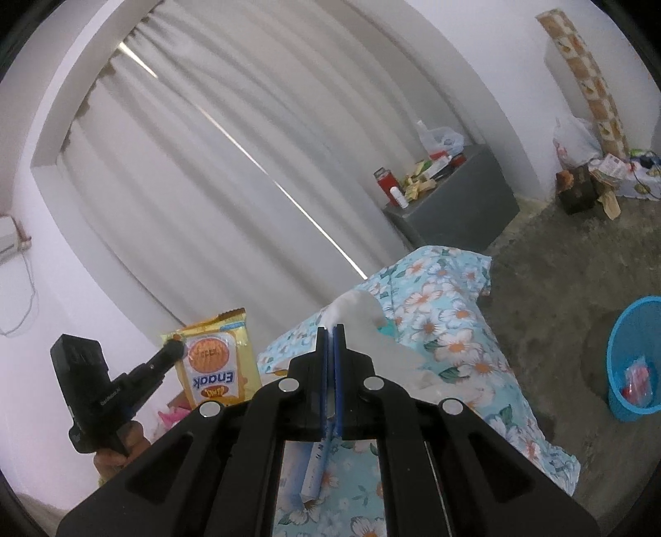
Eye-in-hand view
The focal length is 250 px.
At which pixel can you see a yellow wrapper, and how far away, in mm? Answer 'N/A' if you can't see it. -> (215, 364), 221 mm
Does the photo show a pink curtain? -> No
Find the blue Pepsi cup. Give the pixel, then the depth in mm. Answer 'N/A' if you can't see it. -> N/A
